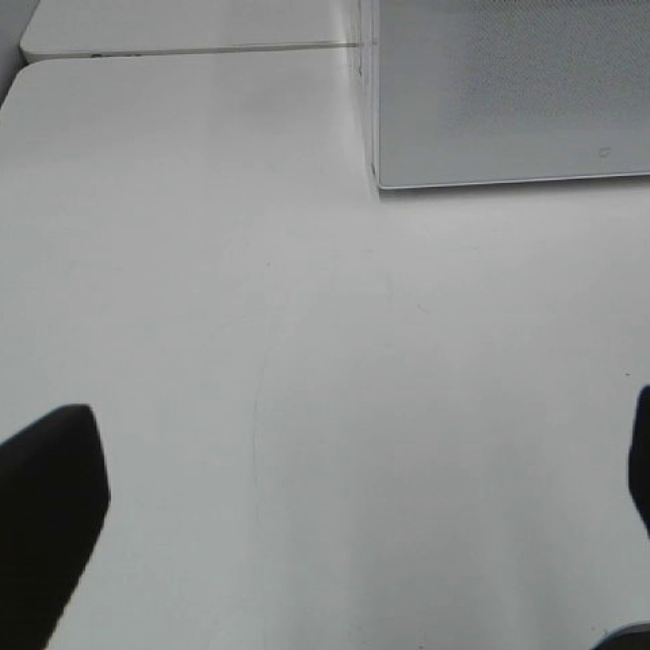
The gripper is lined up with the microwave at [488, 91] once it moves nine centimetres right and four centimetres up.
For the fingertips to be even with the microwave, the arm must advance thirty-eight centimetres.
